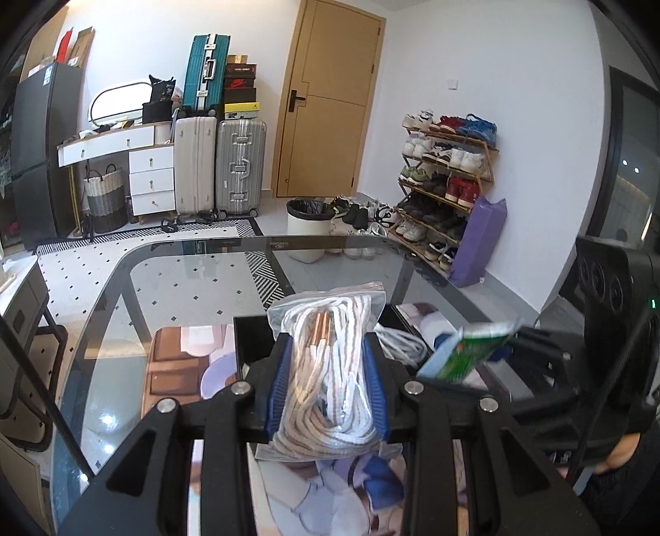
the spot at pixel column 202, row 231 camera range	1.53 m
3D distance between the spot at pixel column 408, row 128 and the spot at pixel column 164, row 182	1.77 m
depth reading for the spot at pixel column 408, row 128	1.56 m
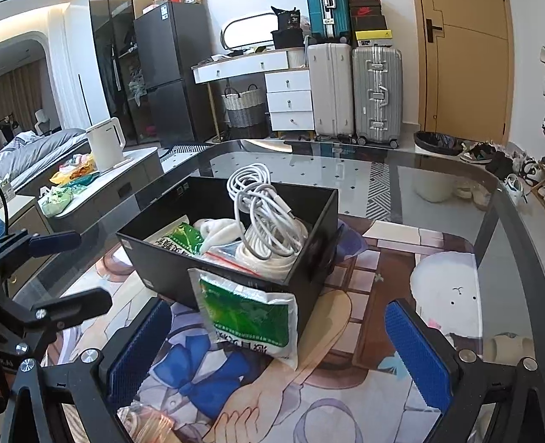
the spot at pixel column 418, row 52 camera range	1.55 m
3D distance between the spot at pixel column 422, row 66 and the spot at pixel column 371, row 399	2.36 m
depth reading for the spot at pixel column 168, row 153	2.25 m
